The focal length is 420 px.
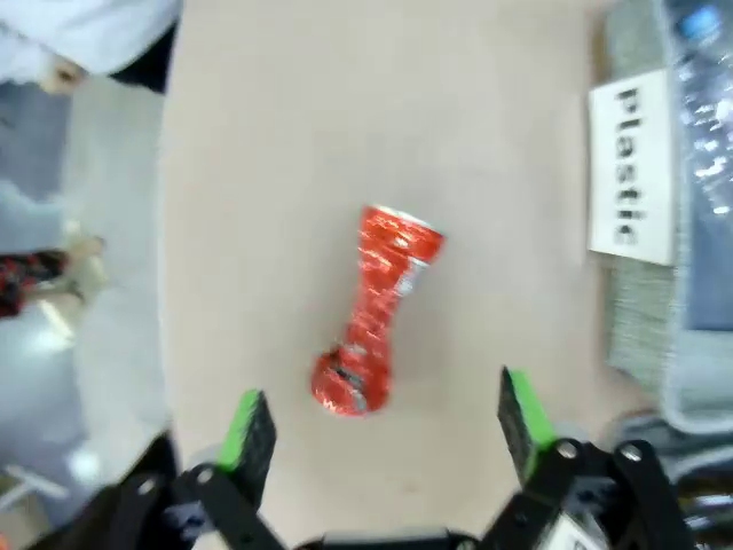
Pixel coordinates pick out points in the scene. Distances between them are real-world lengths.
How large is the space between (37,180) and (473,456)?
5.508 ft

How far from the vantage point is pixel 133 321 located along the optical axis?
1.216 metres

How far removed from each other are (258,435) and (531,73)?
272mm

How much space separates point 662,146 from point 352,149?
190 mm

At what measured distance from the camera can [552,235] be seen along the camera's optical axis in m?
0.257

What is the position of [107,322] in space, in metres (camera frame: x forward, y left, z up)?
(1.227, 0.892, -0.142)

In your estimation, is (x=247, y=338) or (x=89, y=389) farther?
(x=89, y=389)

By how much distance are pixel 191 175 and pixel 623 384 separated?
35.2 cm

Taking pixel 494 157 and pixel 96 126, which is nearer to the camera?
pixel 494 157

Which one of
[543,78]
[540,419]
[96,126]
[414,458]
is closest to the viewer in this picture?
[540,419]

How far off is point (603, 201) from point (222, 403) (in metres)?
0.302

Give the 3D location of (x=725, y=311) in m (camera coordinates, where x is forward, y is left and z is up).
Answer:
(0.237, -0.281, -0.023)

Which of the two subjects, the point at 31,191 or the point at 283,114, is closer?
the point at 283,114

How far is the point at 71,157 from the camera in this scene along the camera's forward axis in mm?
1158

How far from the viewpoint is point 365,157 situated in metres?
0.263

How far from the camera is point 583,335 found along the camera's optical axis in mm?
261

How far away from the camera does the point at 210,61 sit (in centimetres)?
26.5

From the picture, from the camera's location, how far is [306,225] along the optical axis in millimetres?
271

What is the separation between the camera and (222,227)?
277 mm

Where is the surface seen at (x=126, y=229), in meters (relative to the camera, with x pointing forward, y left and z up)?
(1.173, 0.772, 0.165)

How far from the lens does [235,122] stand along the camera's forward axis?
26.8 cm

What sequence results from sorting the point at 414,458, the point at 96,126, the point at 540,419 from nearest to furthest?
the point at 540,419 < the point at 414,458 < the point at 96,126
